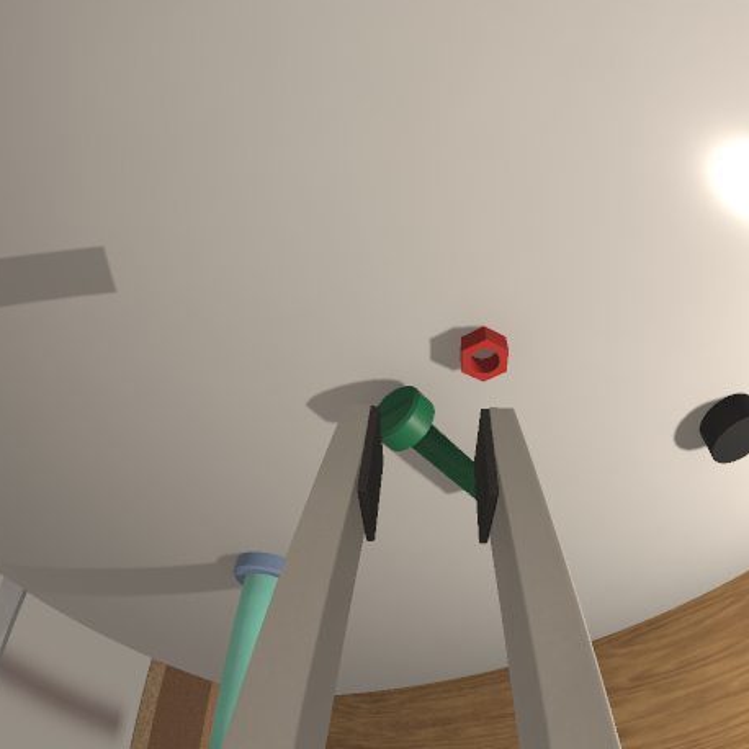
**whats the distance to the bolt from the gripper fingers
A) 220 mm B) 124 mm**
B) 124 mm

**whats the distance to the nut from the gripper fingers
A) 138 mm B) 84 mm**
A) 138 mm

**whats the distance to the cap from the gripper fingers
A) 261 mm B) 421 mm C) 678 mm D) 162 mm**
A) 261 mm

**whats the distance to the spot at pixel (108, 226) from the gripper fingers
A) 228 mm B) 528 mm C) 347 mm**
A) 228 mm

